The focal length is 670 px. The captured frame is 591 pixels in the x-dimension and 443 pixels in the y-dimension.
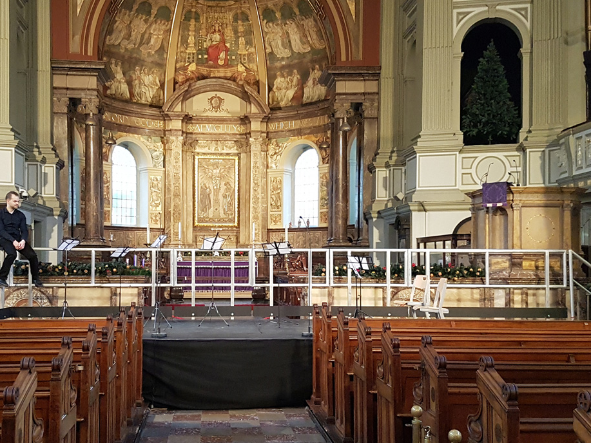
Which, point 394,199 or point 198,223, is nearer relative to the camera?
point 394,199

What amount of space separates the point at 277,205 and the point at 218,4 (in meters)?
6.56

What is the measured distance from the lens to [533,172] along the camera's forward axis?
14.0 m

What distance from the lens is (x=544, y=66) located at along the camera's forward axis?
14177 millimetres

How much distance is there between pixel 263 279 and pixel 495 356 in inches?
599

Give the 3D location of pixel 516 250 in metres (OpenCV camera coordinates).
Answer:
(3.20, 0.43, 9.99)

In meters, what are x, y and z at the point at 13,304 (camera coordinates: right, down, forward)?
(-4.28, 1.27, 9.90)

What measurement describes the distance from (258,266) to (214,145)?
14.9 ft

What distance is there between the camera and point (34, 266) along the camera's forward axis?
9.13 metres

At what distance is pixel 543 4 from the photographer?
14228 millimetres

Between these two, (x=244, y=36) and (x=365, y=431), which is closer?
(x=365, y=431)

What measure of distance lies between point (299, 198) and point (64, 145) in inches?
308

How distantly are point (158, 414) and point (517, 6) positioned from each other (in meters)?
11.5

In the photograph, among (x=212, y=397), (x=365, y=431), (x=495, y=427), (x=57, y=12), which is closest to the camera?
(x=495, y=427)

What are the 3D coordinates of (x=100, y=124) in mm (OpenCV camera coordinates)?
(-5401, -2688, 18380)

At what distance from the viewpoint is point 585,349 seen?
185 inches

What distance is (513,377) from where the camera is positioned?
3.70 m

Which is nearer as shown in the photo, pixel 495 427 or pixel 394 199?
pixel 495 427

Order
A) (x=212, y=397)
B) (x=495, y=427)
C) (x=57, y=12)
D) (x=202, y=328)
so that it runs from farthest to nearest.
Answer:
(x=57, y=12)
(x=202, y=328)
(x=212, y=397)
(x=495, y=427)

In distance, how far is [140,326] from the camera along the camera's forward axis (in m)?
7.01

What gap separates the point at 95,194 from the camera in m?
18.1

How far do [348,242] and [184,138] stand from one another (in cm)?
671

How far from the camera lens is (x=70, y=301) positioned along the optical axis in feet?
34.9
